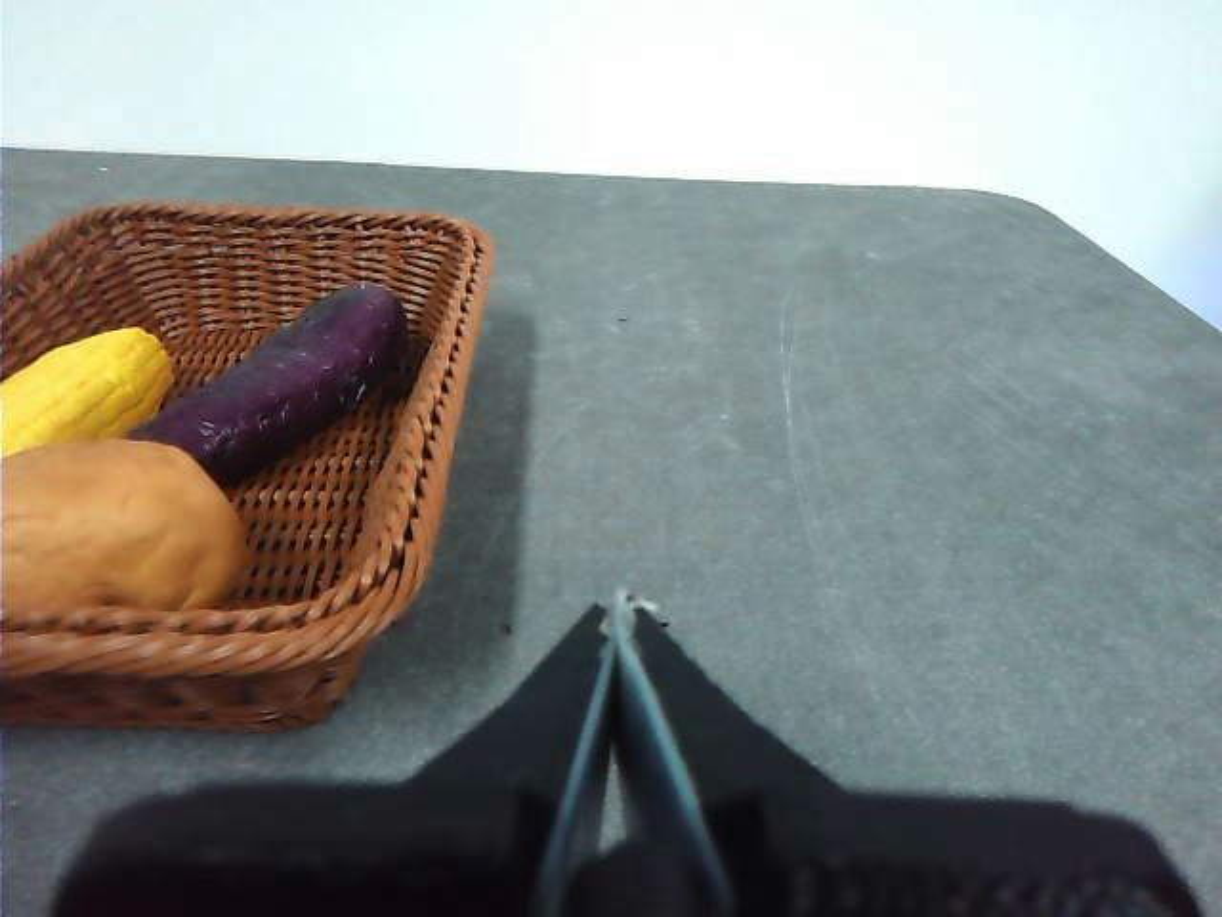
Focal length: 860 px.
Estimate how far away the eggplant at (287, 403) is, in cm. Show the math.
Actual size ≈ 3.9 cm
Edge pixels: (252, 352), (310, 436)
Size in pixels = √((310 − 252)² + (436 − 352)²) = 102 px
Depth = focal length × actual size / size in pixels = 860 × 3.9 / 102 = 32.9 cm
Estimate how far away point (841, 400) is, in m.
0.434
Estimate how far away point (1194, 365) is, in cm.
49.3
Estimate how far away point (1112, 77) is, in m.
0.683
